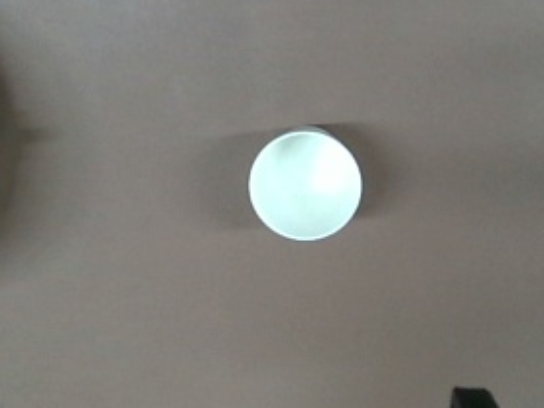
To pick up the white cup, how wide is it across (centimeters)? Use a full sentence.
The white cup has a width of 7.9 cm.

Estimate the distance between the camera and the white cup. Report lengths in centimeters. Use a full sentence.
The distance from the camera to the white cup is 56.2 cm.

